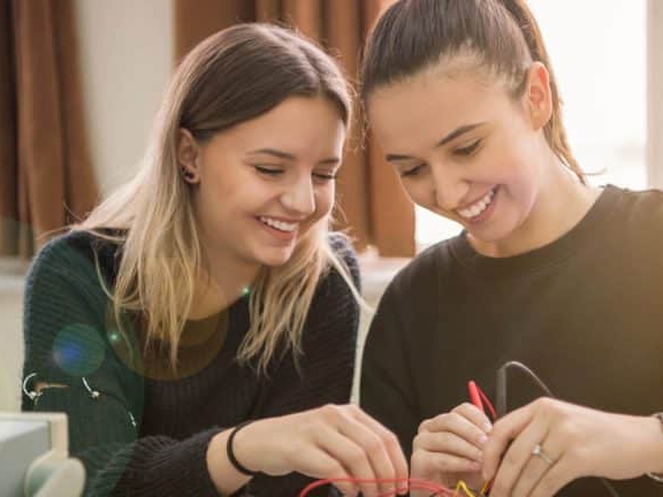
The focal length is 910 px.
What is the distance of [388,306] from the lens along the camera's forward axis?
1.29 m

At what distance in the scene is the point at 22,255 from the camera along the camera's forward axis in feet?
7.67

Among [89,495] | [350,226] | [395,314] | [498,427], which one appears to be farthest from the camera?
[350,226]

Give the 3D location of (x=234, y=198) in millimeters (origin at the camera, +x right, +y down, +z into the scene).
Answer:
(-139, -72, 1306)

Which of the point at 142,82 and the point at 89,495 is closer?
the point at 89,495

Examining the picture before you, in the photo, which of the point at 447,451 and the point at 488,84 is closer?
the point at 447,451

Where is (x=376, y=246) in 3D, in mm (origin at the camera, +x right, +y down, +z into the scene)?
(103, -4, 2052)

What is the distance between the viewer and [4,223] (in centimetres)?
235

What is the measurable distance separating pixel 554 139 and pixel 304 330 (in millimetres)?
485

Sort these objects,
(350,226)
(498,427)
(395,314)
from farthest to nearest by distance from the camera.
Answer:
(350,226) → (395,314) → (498,427)

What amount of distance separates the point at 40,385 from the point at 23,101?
1211 mm

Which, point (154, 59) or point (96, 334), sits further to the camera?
point (154, 59)

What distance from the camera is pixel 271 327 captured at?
4.58ft

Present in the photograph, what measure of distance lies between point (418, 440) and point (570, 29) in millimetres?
1437

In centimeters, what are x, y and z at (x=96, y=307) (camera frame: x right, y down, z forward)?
(-35, 9, 134)

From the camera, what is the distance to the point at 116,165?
2348 mm

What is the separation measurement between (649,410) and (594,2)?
1.29 m

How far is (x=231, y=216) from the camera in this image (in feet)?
4.35

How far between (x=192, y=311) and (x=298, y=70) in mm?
417

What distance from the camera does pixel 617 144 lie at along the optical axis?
2117 mm

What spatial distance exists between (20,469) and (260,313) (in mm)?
778

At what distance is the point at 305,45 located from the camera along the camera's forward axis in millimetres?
1397

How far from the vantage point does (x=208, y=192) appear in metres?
1.36
